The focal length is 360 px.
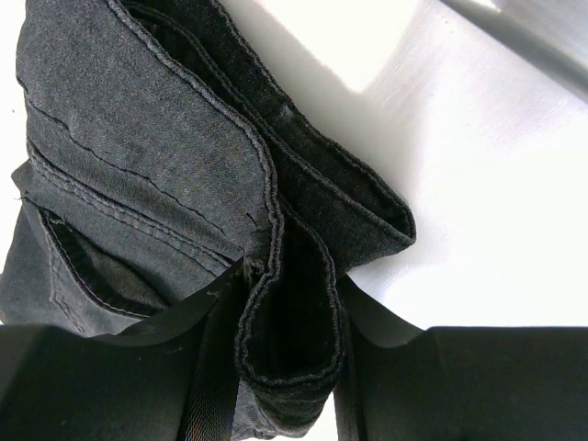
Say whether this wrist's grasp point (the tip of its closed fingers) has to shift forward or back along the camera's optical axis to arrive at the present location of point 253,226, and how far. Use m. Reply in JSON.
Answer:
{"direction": "back", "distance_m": 0.026}

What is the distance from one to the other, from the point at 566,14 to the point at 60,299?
0.240 metres

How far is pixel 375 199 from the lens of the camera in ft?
0.421

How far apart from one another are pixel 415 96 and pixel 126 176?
0.107 meters

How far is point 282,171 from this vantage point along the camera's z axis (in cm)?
12.2

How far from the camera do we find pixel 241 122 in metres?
0.113

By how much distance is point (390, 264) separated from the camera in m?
0.153

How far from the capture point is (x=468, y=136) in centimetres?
11.5

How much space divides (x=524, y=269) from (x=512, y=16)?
0.085m

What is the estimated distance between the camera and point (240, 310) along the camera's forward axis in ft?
0.376

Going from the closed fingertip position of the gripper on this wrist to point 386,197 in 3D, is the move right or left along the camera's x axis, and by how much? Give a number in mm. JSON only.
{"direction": "right", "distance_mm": 36}

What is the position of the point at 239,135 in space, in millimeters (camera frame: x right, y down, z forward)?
(-21, -27, 115)

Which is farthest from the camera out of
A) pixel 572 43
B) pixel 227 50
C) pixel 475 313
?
pixel 475 313

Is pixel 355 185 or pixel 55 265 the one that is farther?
pixel 55 265

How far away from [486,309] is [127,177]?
0.150 metres

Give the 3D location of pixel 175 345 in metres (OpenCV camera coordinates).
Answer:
(-0.023, 0.023, 0.062)

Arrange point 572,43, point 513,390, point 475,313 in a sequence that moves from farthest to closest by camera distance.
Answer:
point 475,313 → point 572,43 → point 513,390

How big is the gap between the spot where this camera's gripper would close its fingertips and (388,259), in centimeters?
4.3

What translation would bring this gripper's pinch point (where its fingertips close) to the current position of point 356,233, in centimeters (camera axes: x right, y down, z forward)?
(2.5, -1.3, -2.2)

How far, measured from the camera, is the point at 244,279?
12.1 centimetres

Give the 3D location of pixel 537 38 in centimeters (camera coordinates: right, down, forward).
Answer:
(6.4, -4.9, 9.4)

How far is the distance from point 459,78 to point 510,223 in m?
0.053

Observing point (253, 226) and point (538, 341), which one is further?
point (253, 226)

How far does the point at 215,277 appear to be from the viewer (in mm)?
151

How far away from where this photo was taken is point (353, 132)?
13.1 centimetres

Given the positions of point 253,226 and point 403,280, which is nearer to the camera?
point 253,226

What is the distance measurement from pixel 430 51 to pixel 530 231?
2.75 inches
